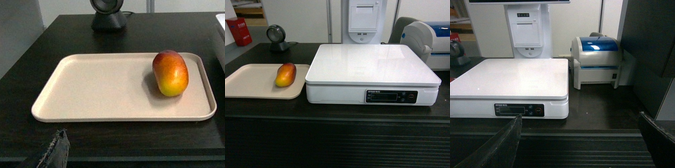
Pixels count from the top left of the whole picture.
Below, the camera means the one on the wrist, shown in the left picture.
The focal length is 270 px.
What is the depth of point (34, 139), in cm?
39.9
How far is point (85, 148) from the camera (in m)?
0.38
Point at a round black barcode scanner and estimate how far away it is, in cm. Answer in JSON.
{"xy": [107, 5], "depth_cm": 72.7}
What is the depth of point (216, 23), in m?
0.57
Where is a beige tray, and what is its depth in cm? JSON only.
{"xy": [105, 91], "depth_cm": 49.6}
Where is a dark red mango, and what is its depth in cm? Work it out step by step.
Pixel: (171, 73)
Endpoints: (155, 78), (187, 68)
Size in pixels = √((187 − 155)² + (78 − 68)²) = 34 px
Physical size ≈ 5.9 cm
Distance = focal length × physical size / size in pixels = 270 × 5.9 / 34 = 46.9 cm
